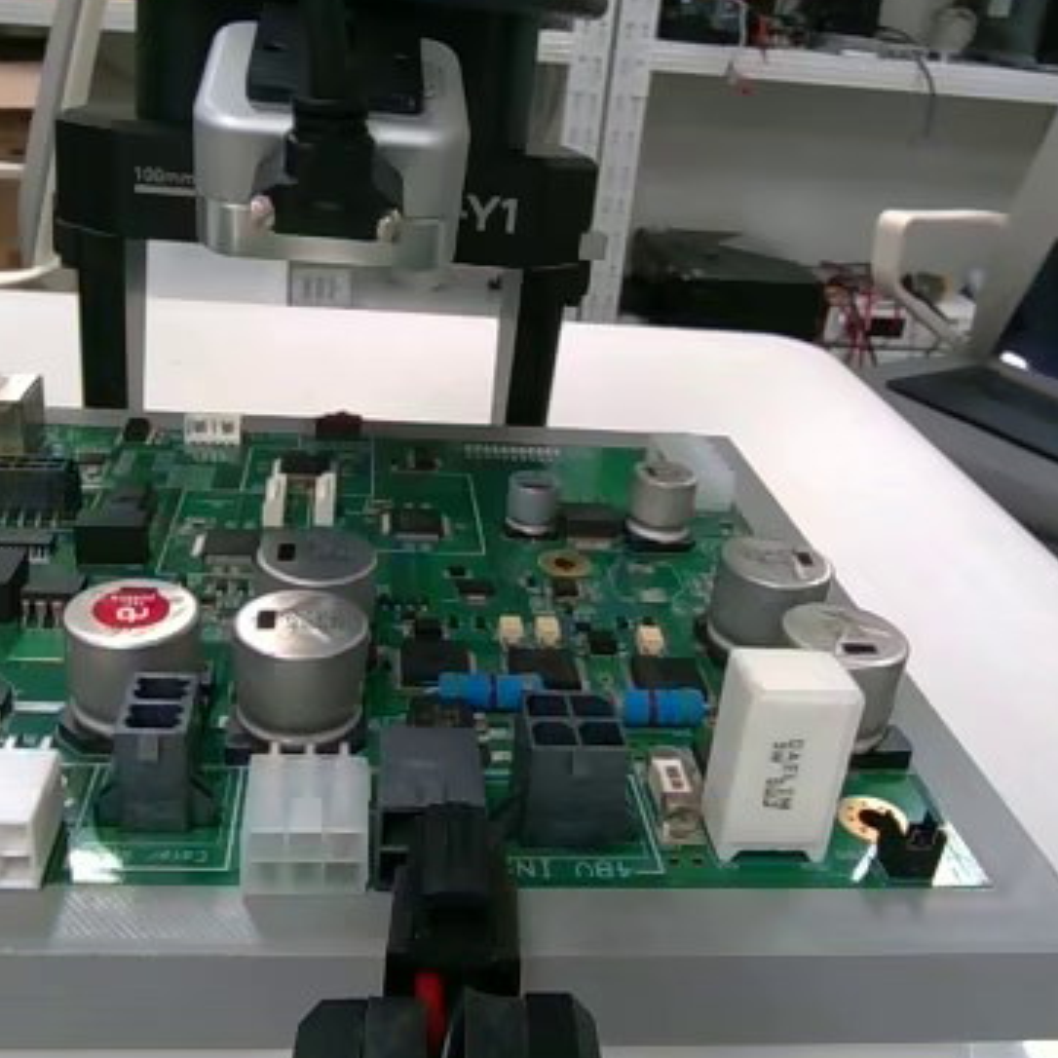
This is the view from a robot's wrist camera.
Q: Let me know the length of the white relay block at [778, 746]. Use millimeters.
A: I'd guess 25 millimeters.
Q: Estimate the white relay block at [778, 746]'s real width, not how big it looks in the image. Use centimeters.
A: Around 1.6 centimeters, I'd say.
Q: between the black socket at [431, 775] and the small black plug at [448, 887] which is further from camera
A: The more distant is the black socket.
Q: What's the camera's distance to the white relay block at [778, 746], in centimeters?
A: It's 13.3 centimeters away.
